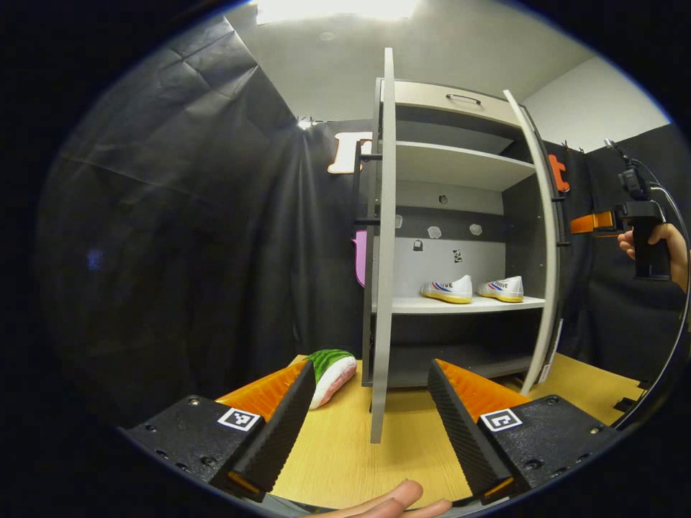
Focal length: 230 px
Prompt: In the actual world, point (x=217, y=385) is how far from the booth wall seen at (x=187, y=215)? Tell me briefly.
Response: 584 millimetres

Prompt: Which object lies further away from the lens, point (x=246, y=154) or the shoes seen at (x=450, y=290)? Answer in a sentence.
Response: Point (x=246, y=154) is farther.

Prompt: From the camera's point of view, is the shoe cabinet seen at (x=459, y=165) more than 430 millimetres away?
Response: Yes

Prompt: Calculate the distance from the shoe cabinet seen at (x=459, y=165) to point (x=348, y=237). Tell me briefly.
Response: Approximately 618 millimetres.

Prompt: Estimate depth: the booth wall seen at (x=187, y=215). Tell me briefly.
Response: Estimated at 469 millimetres.

